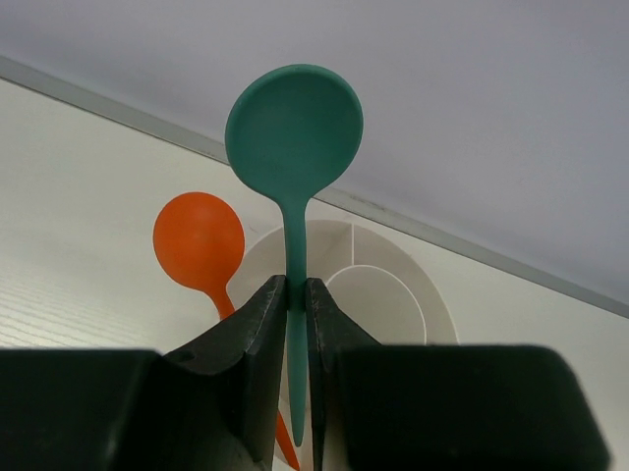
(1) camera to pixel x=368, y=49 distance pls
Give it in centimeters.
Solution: Around 28.1 cm
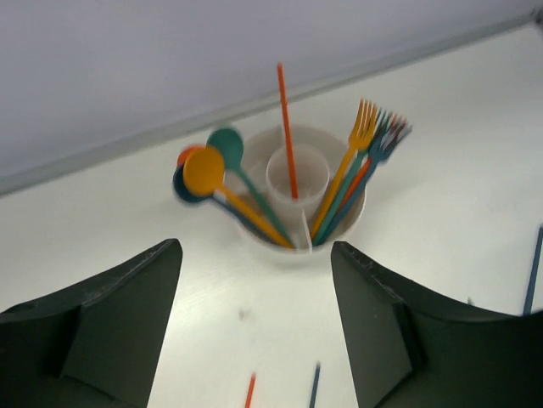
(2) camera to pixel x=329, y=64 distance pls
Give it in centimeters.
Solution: Around 50.7 cm
